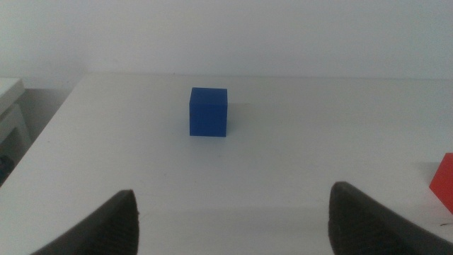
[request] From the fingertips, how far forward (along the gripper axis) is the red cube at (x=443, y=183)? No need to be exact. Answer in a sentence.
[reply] The approach depth from the fingertips to the red cube at (x=443, y=183) is about 20 cm.
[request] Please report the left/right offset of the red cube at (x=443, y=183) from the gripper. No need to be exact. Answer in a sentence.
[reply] Centering the tool tip on the red cube at (x=443, y=183) calls for a sideways translation of 23 cm right.
